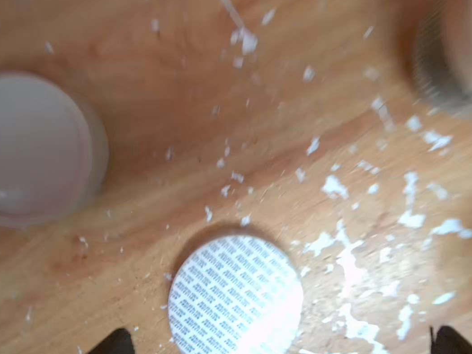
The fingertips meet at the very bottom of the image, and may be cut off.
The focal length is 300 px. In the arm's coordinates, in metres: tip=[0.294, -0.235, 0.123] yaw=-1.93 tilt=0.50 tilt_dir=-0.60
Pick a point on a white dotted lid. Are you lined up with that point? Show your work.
White dotted lid: pixel (238, 306)
Going straight down, the gripper lands at: (260, 259)
Offset right in the picture ≈ -0.015 m
Offset up in the picture ≈ -0.027 m
Picture right, in the arm's axes = (cos(yaw), sin(yaw)) = (cos(-1.93), sin(-1.93)) = (-0.352, -0.936)
Picture up, in the arm's axes = (-sin(yaw), cos(yaw)) = (0.936, -0.352)
Move = offset right * picture right + offset up * picture up = -0.015 * (-0.352, -0.936) + (-0.027) * (0.936, -0.352) = (-0.020, 0.024) m
Target = tip + move = (0.294, -0.235) + (-0.020, 0.024) = (0.274, -0.211) m
Length of the move = sqrt((-0.020)^2 + 0.024^2) = 0.031 m
Lined up (within 0.02 m)? 0.031 >= 0.02, so no
